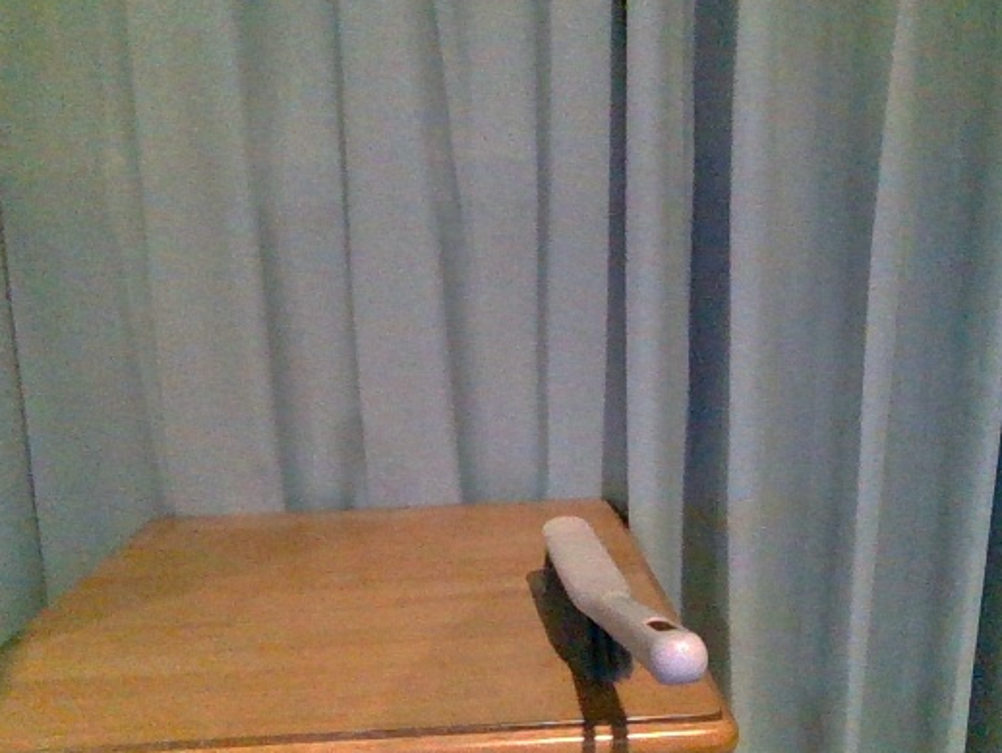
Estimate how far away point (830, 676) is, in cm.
84.1
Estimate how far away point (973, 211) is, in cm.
74.3
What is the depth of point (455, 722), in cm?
43.9
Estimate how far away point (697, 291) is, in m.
0.759
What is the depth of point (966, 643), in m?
0.819
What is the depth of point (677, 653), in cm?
32.8
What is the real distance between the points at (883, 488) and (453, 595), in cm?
49.2
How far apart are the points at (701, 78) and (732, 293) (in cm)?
21.3
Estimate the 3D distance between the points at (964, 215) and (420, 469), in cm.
60.9
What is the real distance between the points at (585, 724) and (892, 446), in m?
0.553
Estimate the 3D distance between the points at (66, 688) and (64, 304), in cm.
32.8
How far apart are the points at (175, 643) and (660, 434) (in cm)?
51.4
